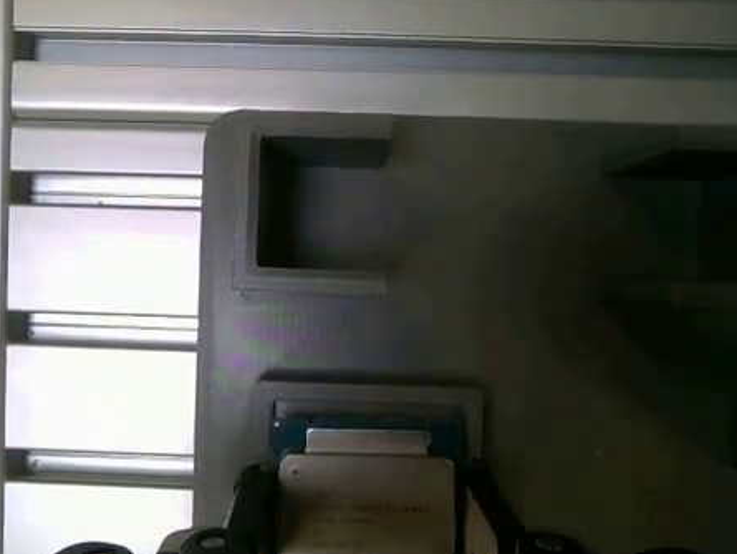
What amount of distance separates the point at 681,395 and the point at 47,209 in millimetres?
182

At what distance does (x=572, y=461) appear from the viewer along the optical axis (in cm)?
18.1

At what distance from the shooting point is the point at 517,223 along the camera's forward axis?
0.180 meters

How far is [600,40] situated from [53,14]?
6.00 inches

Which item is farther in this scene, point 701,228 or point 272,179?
point 701,228

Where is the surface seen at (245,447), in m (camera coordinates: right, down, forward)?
(-0.033, 0.046, 0.174)

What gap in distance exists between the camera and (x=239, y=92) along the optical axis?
181mm

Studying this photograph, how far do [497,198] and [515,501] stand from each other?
0.270 feet

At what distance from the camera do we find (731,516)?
0.184 m

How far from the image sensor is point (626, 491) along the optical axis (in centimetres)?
18.2

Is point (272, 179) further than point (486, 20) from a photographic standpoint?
No

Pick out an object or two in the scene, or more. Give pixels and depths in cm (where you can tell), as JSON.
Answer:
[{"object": "cpu", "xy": [366, 538], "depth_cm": 15.3}, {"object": "grey fixture block", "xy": [346, 306]}]

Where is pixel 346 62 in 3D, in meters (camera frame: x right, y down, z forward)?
(-0.006, -0.060, 0.183)

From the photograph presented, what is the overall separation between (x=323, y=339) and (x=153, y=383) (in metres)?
0.051

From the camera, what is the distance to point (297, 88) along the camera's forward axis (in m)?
0.181

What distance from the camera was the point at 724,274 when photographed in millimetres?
174

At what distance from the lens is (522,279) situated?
180 mm
